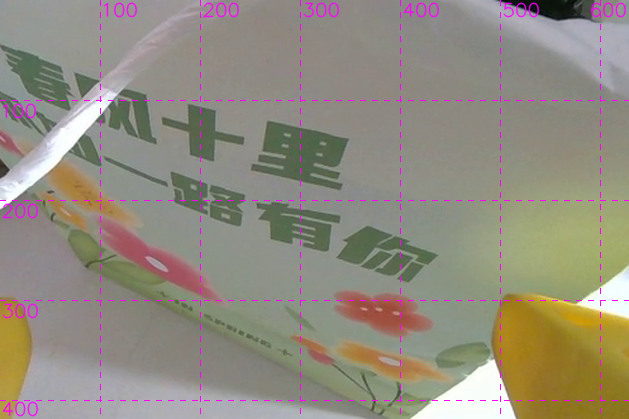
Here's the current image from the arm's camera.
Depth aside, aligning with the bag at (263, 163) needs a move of 0.1 cm to the right and 1.8 cm up.
